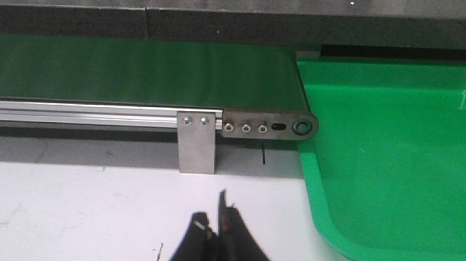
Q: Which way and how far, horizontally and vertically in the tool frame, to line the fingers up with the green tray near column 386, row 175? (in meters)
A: Move 0.161 m right and 0.095 m down.
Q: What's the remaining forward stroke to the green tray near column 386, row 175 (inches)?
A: 9.2 in in the pointing direction.
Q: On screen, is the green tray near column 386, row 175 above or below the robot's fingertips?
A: In the photo, the green tray near column 386, row 175 is above the robot's fingertips.
